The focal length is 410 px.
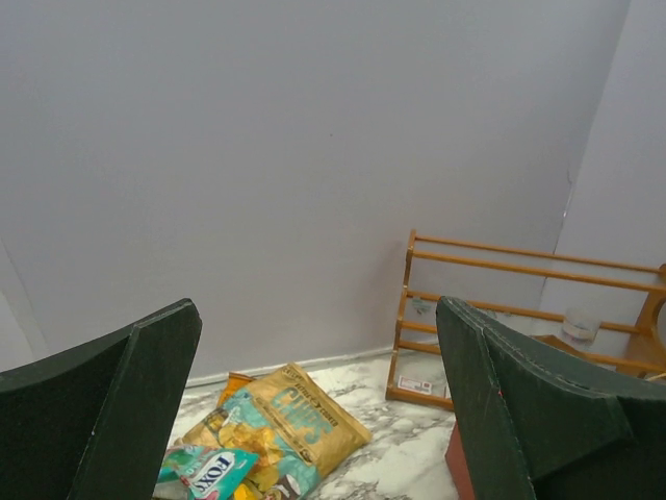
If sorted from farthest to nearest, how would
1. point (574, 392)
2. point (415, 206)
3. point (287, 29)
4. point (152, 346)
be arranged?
1. point (415, 206)
2. point (287, 29)
3. point (152, 346)
4. point (574, 392)

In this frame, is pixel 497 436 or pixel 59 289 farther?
pixel 59 289

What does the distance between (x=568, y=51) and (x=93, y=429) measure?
1007 mm

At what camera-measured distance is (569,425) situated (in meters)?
0.067

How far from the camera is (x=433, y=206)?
2.846 feet

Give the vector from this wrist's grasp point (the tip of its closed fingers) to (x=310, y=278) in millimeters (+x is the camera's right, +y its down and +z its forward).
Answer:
(-47, 29, 691)

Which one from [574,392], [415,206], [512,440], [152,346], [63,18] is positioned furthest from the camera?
[415,206]

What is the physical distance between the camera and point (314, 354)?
92.7 cm

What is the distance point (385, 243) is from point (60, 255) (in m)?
0.593

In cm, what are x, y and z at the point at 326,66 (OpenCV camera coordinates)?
(-1.8, -31.5, 67.6)

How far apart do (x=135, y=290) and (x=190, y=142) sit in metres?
0.285

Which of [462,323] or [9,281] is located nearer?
[462,323]

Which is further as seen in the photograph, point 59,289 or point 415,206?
point 415,206

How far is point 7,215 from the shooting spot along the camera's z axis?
0.614 metres

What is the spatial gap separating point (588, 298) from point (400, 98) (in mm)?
666

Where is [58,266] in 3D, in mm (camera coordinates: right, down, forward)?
(-461, 17, 669)

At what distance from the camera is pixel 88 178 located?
63.0 centimetres

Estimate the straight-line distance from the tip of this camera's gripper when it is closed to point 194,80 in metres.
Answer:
0.591

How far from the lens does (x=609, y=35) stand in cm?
83.4

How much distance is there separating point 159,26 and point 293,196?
0.331 meters

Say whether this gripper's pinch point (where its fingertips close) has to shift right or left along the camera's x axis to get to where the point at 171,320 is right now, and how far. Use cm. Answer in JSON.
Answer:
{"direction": "left", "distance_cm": 4.3}

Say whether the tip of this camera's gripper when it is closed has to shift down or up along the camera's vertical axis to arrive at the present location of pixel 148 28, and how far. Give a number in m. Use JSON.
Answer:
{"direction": "up", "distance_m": 0.341}

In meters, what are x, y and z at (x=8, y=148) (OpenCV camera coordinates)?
(-0.471, -0.154, 0.579)

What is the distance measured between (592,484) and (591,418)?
0.013 m

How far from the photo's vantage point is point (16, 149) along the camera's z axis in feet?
1.910

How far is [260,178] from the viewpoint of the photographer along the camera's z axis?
720 millimetres

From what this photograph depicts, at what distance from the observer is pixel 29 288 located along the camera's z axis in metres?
0.668
